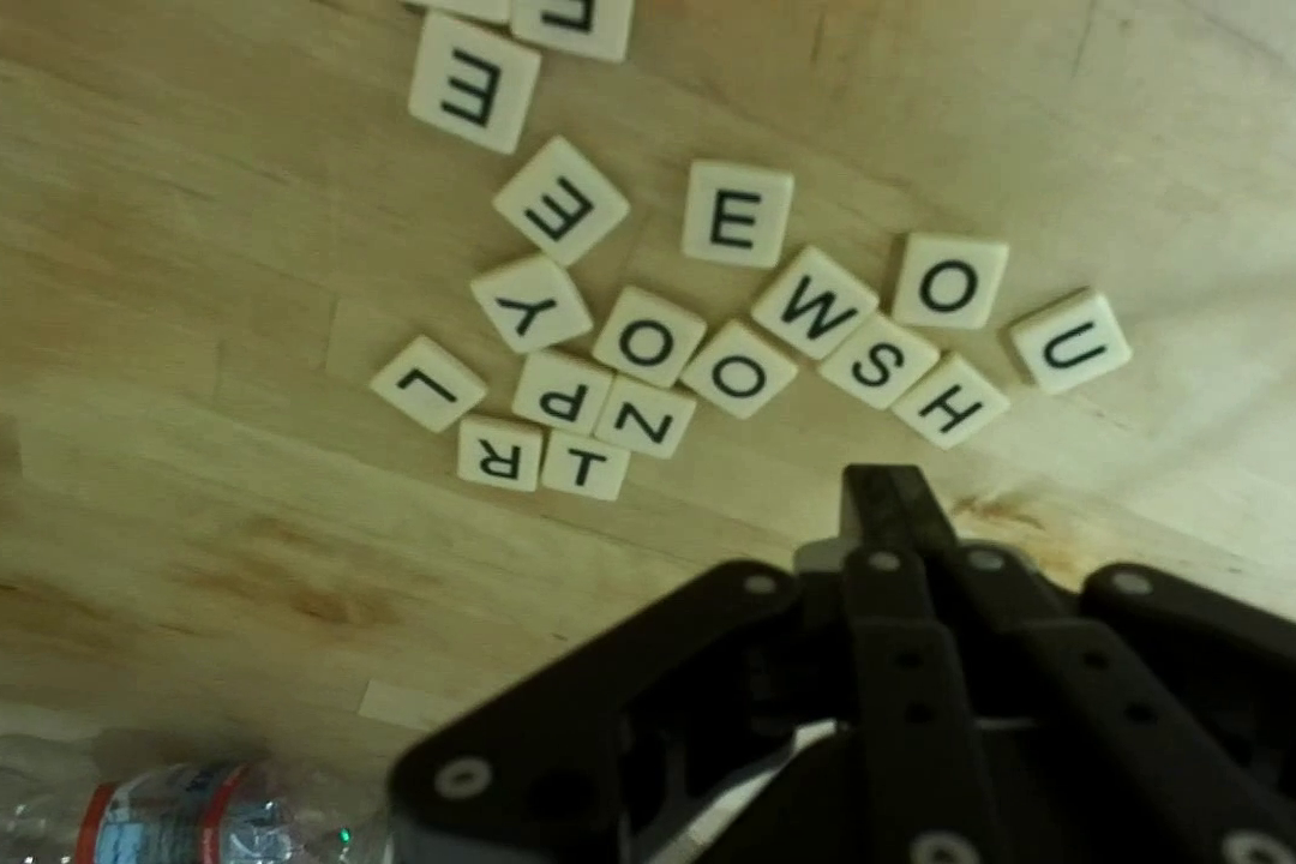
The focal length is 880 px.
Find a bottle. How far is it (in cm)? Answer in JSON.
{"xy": [267, 811], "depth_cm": 28.1}
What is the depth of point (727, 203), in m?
0.159
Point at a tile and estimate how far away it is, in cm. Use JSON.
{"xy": [737, 193], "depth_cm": 15.8}
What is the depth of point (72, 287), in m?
0.183
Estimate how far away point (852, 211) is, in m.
0.164
